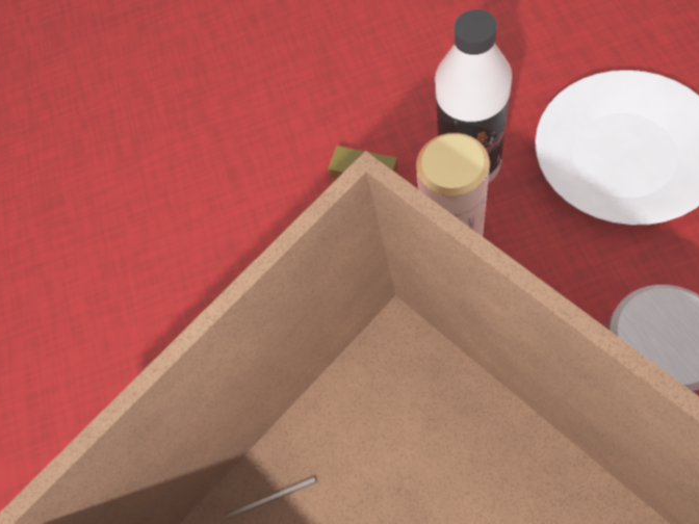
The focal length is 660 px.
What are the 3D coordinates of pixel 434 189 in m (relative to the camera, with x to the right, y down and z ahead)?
(0.062, -0.053, 0.479)

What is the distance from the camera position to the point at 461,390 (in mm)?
548

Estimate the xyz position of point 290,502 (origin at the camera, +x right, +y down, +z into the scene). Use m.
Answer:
(-0.048, 0.195, 0.532)

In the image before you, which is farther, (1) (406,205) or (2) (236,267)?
(2) (236,267)

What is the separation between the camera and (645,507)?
49.5cm

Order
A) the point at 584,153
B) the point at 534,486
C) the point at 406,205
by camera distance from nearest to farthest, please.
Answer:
the point at 406,205
the point at 534,486
the point at 584,153

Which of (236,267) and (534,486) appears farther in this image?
(236,267)

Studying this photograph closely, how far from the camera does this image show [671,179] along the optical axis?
59.1cm

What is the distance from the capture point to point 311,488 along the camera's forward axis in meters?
0.54

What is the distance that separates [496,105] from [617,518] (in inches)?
12.78

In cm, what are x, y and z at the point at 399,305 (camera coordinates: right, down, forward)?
(4.5, 3.8, 58.4)

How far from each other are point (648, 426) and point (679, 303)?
114mm

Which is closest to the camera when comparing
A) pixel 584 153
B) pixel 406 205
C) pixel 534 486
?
pixel 406 205

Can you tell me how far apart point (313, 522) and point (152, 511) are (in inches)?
5.02

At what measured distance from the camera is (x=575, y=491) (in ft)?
1.66

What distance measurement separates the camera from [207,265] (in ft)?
2.07

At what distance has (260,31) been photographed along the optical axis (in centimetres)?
73.5

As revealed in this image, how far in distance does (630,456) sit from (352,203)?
0.810ft

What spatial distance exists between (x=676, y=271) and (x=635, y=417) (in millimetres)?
239

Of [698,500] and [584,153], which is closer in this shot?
[698,500]

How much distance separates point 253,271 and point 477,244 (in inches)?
5.00

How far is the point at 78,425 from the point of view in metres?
0.59

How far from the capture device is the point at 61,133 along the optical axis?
2.363ft
